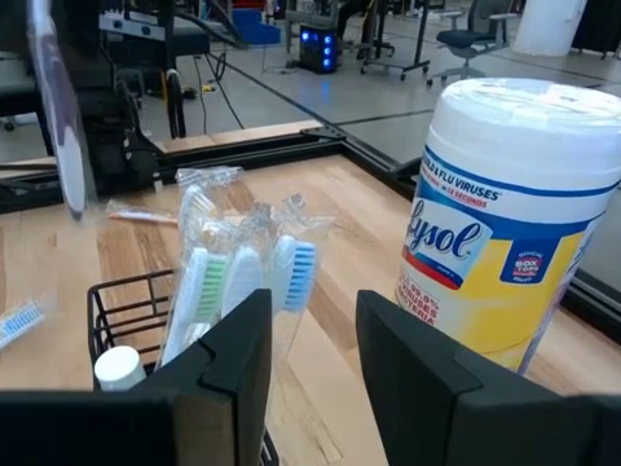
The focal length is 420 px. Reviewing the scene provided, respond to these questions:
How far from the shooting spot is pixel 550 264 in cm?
24.7

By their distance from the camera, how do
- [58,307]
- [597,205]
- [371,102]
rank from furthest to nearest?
[371,102]
[58,307]
[597,205]

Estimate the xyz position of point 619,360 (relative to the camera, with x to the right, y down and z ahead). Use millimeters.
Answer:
(258, 107, 374)

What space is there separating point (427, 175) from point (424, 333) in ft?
0.659

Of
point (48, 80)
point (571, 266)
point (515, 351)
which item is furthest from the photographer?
point (515, 351)

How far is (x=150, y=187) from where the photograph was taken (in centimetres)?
58.8

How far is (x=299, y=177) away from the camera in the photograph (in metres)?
0.643

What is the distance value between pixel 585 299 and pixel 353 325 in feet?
0.724

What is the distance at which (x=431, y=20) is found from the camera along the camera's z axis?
537.7cm

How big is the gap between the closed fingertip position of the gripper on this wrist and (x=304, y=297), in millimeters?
53

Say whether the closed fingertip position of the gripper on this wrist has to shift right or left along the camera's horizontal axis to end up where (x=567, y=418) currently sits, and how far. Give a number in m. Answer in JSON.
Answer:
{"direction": "right", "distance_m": 0.023}

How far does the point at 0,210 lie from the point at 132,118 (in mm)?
207

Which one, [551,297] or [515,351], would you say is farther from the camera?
[515,351]

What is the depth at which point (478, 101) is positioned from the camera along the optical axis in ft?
0.780

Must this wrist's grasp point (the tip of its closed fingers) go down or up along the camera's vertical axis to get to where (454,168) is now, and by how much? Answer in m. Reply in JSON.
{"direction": "up", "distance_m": 0.055}

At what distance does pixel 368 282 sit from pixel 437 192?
198 mm

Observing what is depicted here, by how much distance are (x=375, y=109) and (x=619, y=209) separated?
6.586 feet

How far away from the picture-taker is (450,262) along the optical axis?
0.267m

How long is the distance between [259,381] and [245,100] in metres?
4.079

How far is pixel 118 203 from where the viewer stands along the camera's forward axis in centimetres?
54.3

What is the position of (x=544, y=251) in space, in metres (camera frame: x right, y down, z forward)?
(0.127, 0.010, 0.241)

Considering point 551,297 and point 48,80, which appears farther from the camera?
point 551,297

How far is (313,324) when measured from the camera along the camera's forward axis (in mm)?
384

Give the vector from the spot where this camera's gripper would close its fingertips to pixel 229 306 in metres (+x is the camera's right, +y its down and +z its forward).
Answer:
(-0.030, 0.007, 0.038)

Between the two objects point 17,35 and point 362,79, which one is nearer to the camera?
point 17,35

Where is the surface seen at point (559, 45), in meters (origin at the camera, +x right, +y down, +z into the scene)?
(3.087, -2.329, 5.498)

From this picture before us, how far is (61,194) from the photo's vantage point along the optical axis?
53.3 centimetres
